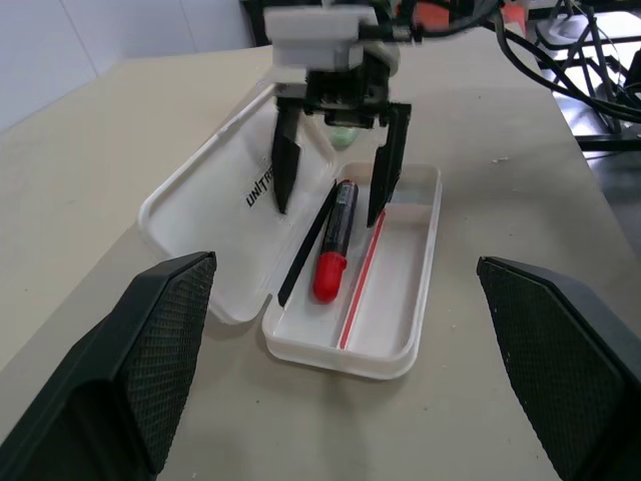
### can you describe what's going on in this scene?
a white plastic case lies open on a pale tabletop, with a few writing tools inside. another robot gripper with dark fingers is reaching over it from the far side, and the jaws of the gripper holding the camera show at the left and right edges. dark cables run across the top right.

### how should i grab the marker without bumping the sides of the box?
come in from above and pinch it gently around the middle of its barrel, then lift straight up.

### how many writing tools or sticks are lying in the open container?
three

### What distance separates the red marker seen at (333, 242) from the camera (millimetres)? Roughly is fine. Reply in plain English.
Relative to the camera, the red marker seen at (333, 242) sits at a depth of 265 millimetres.

